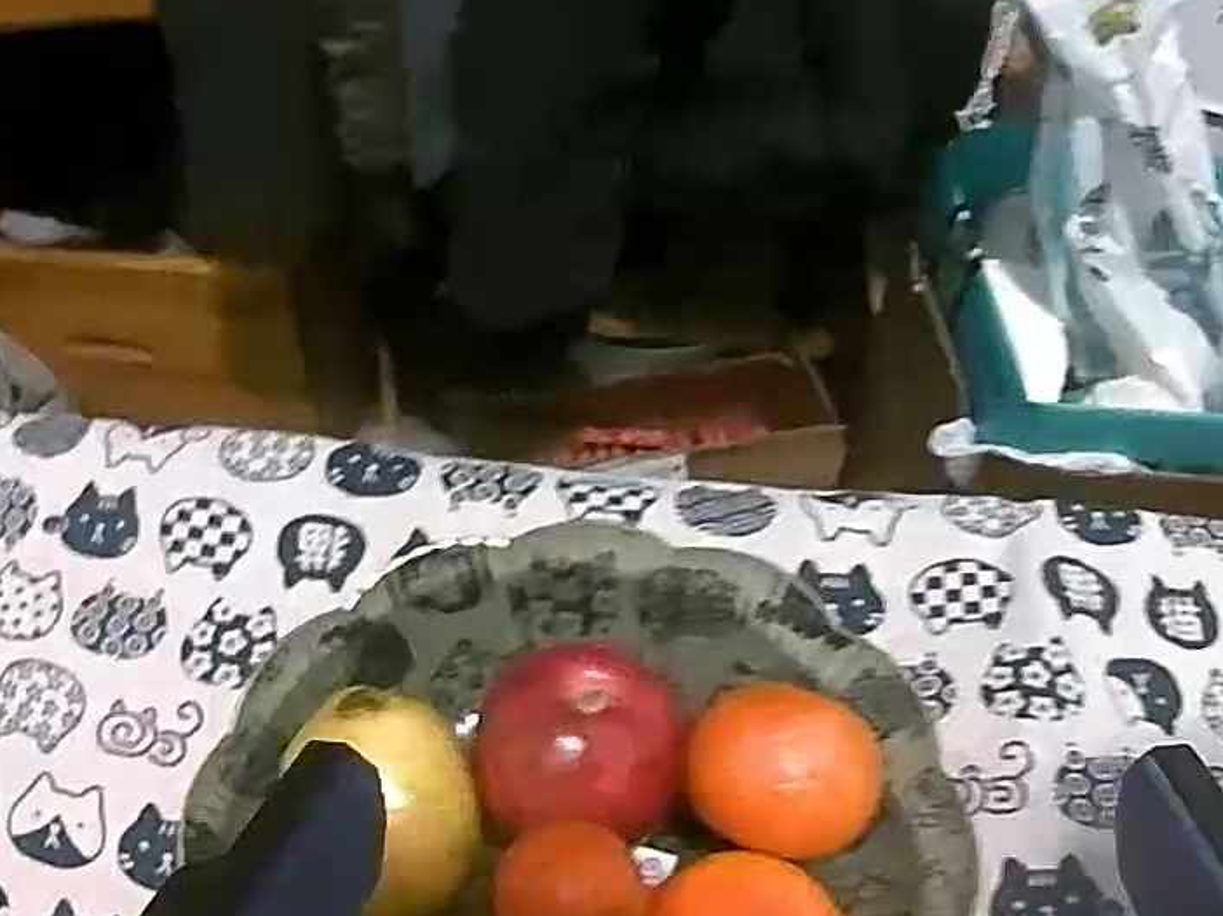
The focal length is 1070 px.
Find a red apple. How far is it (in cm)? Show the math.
Pixel: (581, 730)
Edge pixels: (475, 735), (682, 744)
Size in pixels = √((682 − 475)² + (744 − 735)²) = 207 px
Real size ≈ 6.4 cm
Distance from the camera = focal length × real size ÷ size in pixels = 1070 × 6.4 ÷ 207 = 33.1 cm
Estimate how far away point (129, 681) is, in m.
0.360
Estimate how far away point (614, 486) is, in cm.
43.2
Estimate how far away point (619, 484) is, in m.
0.437
